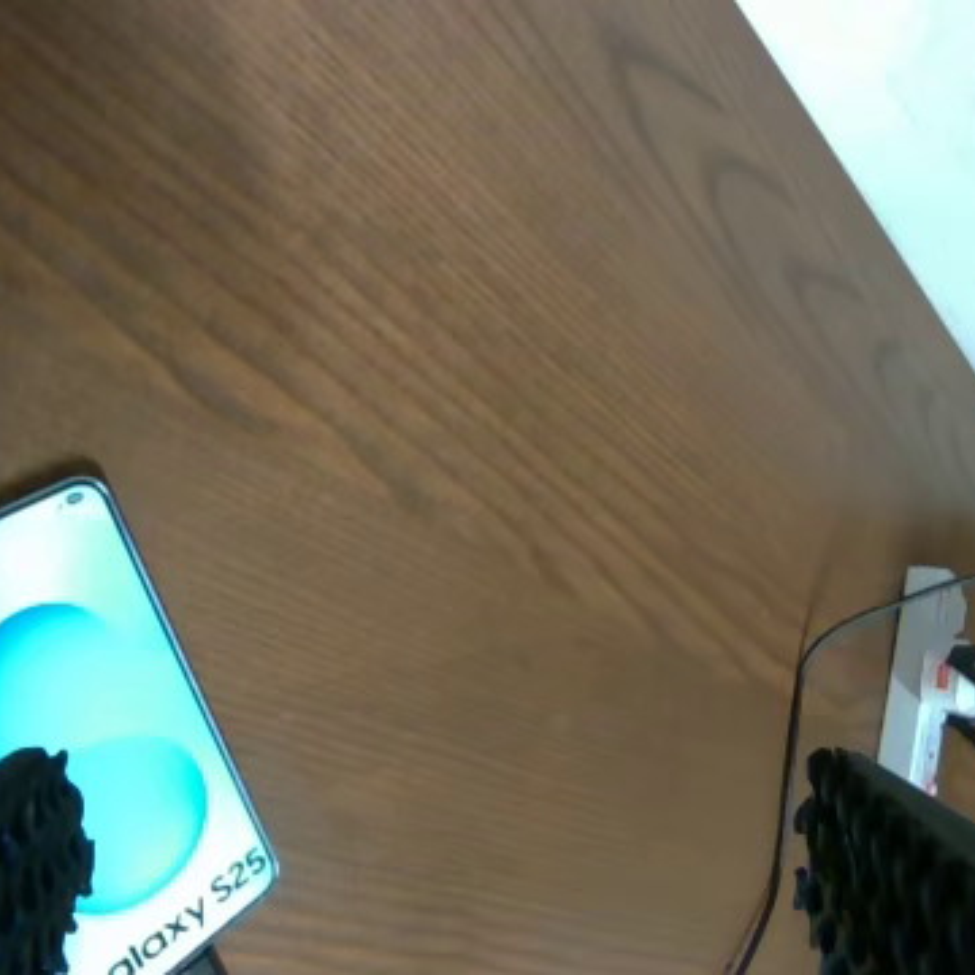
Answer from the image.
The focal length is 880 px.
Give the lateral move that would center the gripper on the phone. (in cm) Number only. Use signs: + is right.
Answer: -11.7
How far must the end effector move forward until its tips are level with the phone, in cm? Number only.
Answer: 11.6
